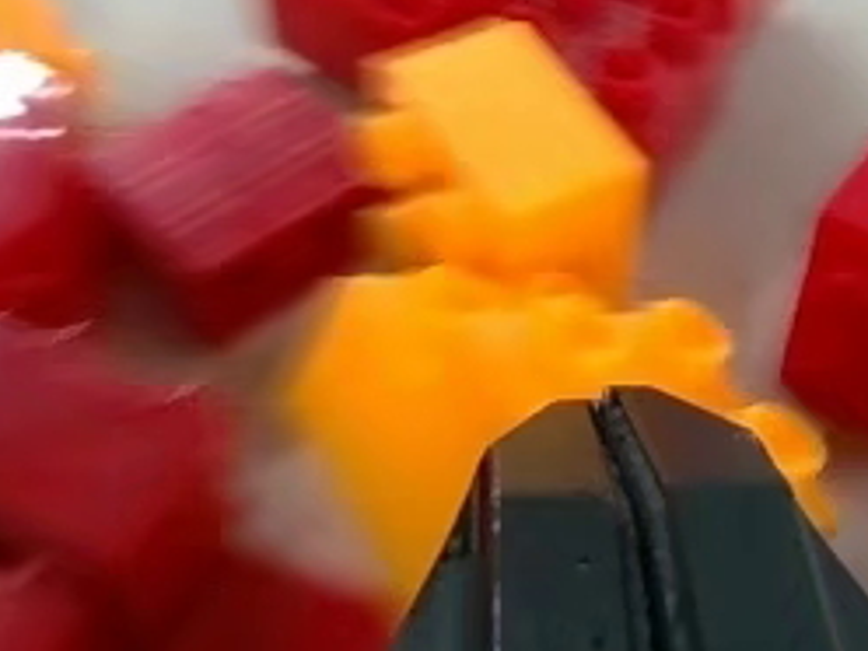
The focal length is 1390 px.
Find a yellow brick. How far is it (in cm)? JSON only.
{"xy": [512, 180], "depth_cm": 14.9}
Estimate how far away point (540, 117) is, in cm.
15.5
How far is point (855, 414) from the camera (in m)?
0.161
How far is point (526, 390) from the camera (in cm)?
13.5
